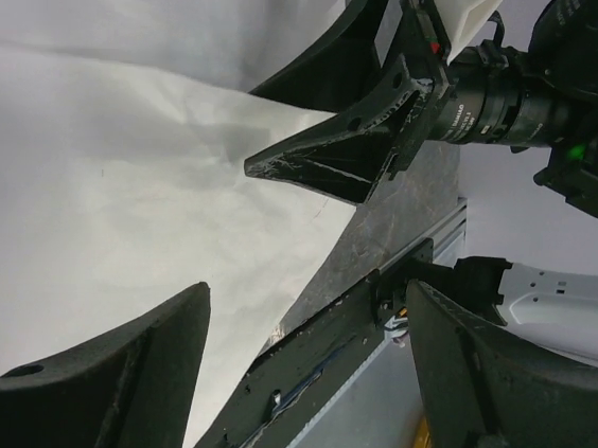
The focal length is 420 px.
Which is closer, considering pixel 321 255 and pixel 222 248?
pixel 222 248

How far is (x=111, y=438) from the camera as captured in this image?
74 mm

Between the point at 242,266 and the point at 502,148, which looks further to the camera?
the point at 502,148

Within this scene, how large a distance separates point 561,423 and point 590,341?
2.913 feet

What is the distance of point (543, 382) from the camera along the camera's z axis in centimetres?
5.9

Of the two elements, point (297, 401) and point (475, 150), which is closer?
point (297, 401)

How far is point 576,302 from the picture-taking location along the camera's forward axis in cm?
43.1

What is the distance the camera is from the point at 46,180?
21.1cm

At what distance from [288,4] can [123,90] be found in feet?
0.55

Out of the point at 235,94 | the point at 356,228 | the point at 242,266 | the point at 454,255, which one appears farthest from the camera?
the point at 454,255

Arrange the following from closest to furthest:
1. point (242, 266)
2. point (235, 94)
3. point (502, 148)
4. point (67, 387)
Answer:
point (67, 387) < point (235, 94) < point (242, 266) < point (502, 148)

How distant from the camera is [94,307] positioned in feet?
0.79

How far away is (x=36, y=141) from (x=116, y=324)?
0.373 ft

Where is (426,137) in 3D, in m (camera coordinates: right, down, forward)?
(0.070, -0.048, 0.227)

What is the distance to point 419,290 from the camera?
0.13m

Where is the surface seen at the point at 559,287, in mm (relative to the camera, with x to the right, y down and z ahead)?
(292, 71, 451)

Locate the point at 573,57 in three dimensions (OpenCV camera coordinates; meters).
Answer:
(0.140, -0.085, 0.208)

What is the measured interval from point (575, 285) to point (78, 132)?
0.49m

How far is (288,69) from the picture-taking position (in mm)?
270

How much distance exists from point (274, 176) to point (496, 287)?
362mm

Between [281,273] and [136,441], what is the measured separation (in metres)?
0.29

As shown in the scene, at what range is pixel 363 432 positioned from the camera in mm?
577

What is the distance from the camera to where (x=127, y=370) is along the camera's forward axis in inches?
3.19
